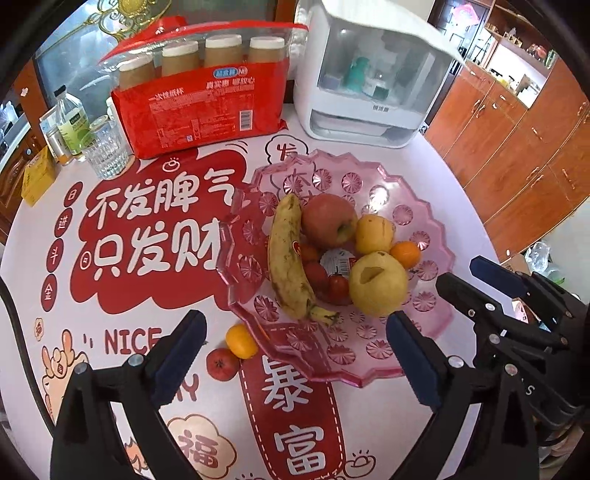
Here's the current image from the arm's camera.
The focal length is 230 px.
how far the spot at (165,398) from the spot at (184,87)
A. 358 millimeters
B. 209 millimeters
A
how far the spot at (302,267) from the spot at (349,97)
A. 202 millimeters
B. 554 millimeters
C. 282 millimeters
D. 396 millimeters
C
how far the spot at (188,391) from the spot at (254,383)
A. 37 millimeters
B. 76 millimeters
B
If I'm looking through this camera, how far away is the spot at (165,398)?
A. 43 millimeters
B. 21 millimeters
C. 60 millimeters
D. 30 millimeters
C
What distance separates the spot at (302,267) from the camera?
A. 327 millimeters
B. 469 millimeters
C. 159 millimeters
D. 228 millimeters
D
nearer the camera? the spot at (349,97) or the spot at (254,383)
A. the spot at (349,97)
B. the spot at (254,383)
B
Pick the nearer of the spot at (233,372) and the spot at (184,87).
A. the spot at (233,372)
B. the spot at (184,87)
A
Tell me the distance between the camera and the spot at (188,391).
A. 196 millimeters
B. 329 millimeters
A
